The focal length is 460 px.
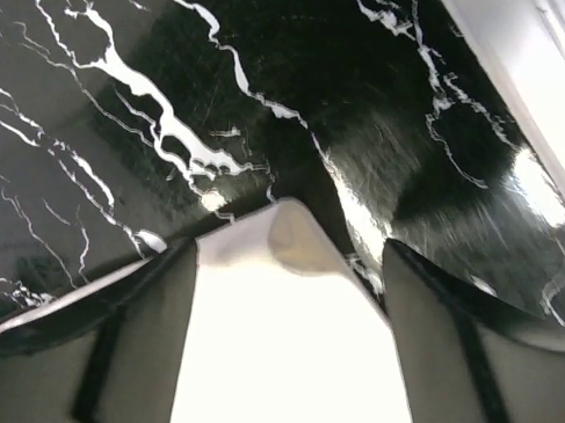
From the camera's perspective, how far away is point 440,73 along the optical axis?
0.125 m

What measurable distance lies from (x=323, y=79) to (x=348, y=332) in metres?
0.106

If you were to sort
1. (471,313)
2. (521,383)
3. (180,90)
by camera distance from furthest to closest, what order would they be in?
(180,90) > (471,313) > (521,383)

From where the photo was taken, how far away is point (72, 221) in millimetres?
216

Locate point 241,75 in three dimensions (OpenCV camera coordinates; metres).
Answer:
(-0.013, -0.044, 0.145)

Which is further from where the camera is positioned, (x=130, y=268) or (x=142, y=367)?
(x=130, y=268)

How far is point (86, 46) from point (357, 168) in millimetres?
105

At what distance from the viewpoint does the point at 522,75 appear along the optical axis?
121 mm

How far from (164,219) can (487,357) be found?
0.149m

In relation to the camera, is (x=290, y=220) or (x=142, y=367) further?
(x=290, y=220)

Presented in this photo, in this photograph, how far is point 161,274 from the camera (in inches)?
4.43

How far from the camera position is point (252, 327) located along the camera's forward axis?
21.1 cm

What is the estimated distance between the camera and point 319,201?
16.2cm

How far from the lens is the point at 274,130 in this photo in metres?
0.152

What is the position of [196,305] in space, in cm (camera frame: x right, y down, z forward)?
(-4.0, 4.4, 21.5)

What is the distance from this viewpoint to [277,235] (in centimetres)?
16.0

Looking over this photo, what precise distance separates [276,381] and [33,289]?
148 millimetres

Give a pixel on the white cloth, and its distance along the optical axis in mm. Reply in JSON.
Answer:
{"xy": [277, 371], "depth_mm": 223}
